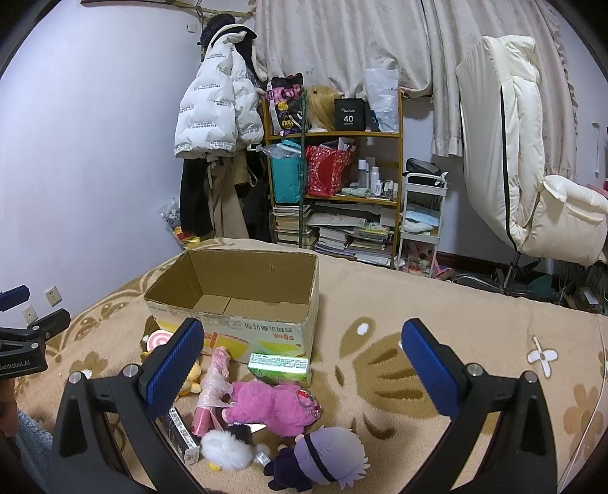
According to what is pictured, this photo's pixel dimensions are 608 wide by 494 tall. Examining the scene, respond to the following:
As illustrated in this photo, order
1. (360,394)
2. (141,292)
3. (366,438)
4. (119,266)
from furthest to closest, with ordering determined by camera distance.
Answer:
(119,266) > (141,292) > (360,394) > (366,438)

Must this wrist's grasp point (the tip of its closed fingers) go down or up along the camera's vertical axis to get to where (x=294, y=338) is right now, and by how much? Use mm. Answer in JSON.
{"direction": "down", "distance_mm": 66}

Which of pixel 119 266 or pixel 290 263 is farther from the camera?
pixel 119 266

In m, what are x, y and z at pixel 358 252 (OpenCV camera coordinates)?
(0.299, 0.000, 1.240)

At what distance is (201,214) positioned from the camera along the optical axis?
1216mm

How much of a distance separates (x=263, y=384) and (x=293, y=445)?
0.089 metres

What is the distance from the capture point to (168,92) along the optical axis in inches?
40.84

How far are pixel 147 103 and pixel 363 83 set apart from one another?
1218mm

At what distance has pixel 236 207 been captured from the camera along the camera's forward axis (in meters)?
1.279

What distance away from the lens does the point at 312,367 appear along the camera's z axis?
0.312 metres

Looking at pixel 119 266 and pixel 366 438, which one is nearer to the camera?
pixel 366 438

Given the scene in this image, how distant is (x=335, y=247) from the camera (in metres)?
1.264

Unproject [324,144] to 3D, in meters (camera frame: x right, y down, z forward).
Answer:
(0.108, -0.534, 1.070)

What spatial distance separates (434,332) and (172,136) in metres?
1.582

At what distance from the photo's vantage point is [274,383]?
27.2 cm

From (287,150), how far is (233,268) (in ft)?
2.853

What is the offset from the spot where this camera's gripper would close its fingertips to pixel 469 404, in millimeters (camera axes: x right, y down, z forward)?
(49, 10, -83)

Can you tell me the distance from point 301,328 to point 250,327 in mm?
61

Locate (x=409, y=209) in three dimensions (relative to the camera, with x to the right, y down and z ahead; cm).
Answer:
(52.6, -21.0, 105.8)

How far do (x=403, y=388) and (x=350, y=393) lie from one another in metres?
0.074

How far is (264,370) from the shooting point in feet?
0.851

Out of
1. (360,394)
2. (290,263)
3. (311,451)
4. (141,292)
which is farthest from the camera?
(141,292)

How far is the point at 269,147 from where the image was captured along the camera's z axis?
3.639 feet

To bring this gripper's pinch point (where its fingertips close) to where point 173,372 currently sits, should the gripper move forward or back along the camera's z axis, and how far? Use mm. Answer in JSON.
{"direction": "back", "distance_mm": 59}

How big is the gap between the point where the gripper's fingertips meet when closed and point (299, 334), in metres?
0.142

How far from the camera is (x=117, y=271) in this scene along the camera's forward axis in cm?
103.8

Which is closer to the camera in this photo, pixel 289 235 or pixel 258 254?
pixel 258 254
